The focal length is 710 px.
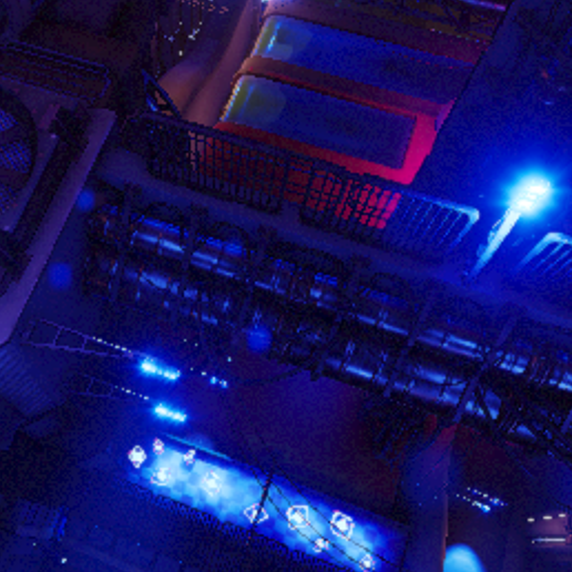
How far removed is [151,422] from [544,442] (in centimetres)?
2087

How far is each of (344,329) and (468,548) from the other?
2674 centimetres

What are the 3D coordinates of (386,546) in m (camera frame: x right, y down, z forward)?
(3.92, 10.92, 31.67)

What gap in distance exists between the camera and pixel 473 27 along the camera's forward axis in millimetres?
44547

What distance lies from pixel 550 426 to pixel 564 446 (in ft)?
3.26

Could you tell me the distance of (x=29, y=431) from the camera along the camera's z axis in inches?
910

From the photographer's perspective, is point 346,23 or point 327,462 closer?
point 327,462

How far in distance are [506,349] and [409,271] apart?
2.40 metres

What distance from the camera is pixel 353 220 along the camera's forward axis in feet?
49.7

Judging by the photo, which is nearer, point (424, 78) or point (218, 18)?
point (424, 78)

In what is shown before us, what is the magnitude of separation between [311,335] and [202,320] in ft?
8.17

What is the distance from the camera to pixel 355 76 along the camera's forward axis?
41651 millimetres

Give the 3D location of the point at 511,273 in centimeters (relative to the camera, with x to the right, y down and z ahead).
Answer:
(405, -27, 1430)

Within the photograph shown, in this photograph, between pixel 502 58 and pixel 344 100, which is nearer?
pixel 502 58

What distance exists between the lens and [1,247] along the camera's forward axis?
12.8 meters

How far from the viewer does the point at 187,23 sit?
59.9m

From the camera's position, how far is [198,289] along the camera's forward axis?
15904 mm

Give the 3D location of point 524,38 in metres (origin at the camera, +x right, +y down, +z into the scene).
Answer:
(5.22, -5.67, 17.16)

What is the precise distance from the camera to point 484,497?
35982 millimetres

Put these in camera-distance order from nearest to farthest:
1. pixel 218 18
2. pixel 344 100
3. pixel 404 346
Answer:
pixel 404 346, pixel 344 100, pixel 218 18

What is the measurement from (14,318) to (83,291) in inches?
148

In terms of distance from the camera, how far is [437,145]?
21938 millimetres

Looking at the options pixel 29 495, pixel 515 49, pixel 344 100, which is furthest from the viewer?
pixel 344 100
